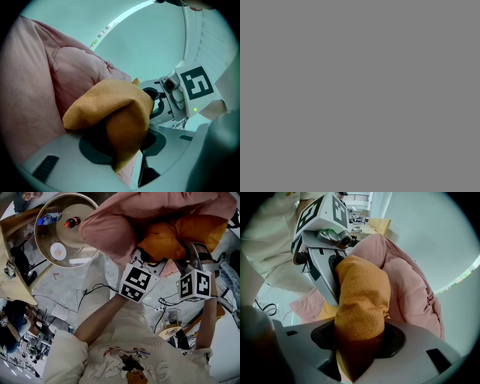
[request] How far is it from the orange pillow at pixel (120, 112) over to pixel (137, 71), in centimetres? A rough figure will do. Leave out the unit.
[reply] 86
[request] From this vantage point, how far off is pixel (129, 144), in centimetres? A rough figure will do. Leave out the unit.
[reply] 6
[request] Who's closer to the camera, pixel (114, 59) or the orange pillow at pixel (120, 112)?
[reply] orange pillow at pixel (120, 112)
[request] What depth does the camera see pixel (148, 87) at, in centimetres? A rough figure will do. Leave out the unit.
[reply] 13
[request] Under 200 centimetres from the camera, pixel (137, 71)? True or false?
[reply] True
[request] Order pixel (122, 85) and pixel (145, 76) by distance to the camera: which is closest?
[reply] pixel (122, 85)
